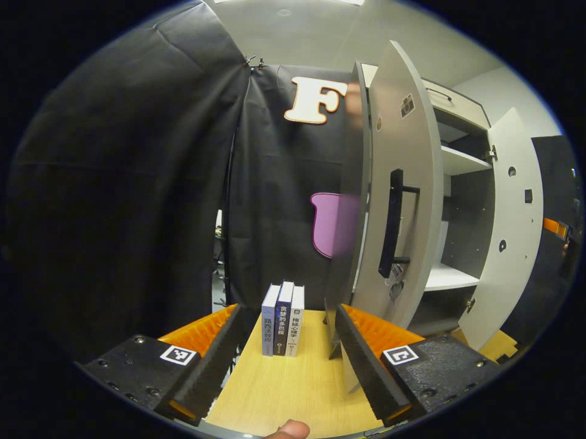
Compare the depth of the surface at [226, 239] and the vertical black bar handle at [392, 222]; which is closer to the camera? The vertical black bar handle at [392, 222], it seems.
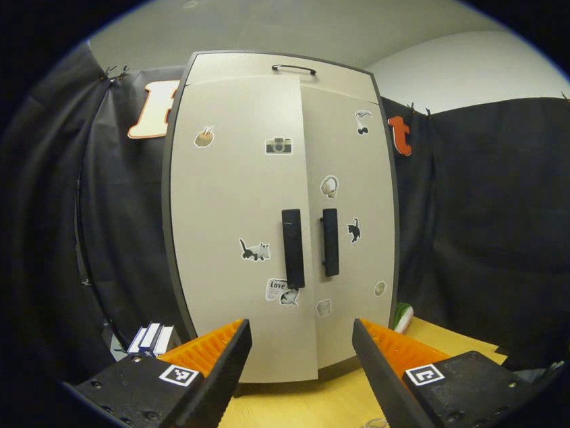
Compare the depth of the surface at [236, 230] and the surface at [340, 380]; which is closer to the camera? The surface at [236, 230], it seems.
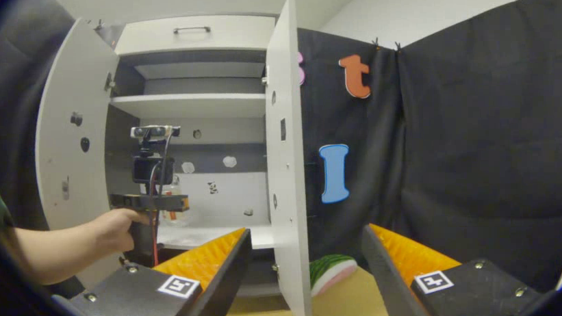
Compare the depth of the surface at [450, 215] and the surface at [391, 7]; which is closer to the camera? The surface at [450, 215], it seems.
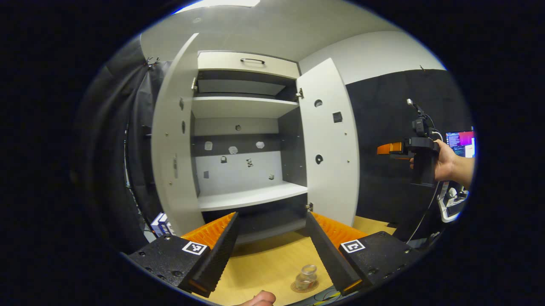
Compare the depth of the surface at [245, 183] and the surface at [289, 248]; which is closer to the camera? The surface at [289, 248], it seems.
